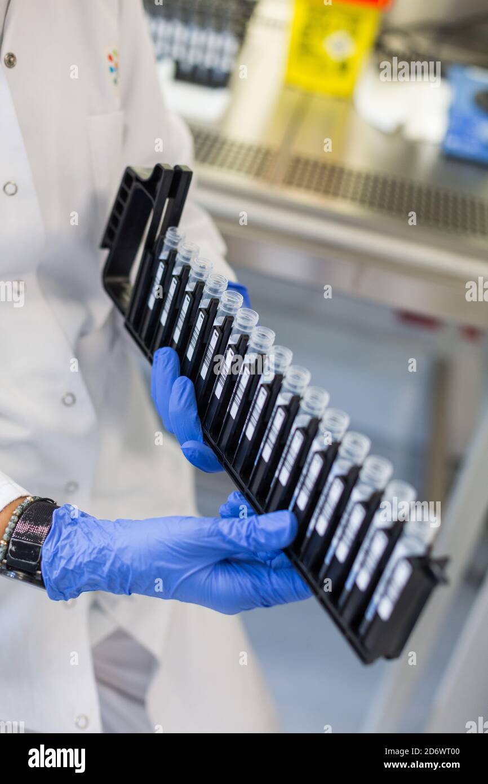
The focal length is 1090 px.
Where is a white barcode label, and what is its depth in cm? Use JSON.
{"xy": [329, 506], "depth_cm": 70.3}
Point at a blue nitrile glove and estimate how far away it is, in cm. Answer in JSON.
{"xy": [173, 558], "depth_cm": 75.7}
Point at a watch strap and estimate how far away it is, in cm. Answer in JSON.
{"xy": [30, 536], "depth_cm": 79.5}
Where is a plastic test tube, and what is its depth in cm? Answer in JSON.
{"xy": [316, 470], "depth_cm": 70.8}
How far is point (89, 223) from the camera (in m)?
0.932
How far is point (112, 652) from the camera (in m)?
0.989
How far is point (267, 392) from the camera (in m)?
0.732
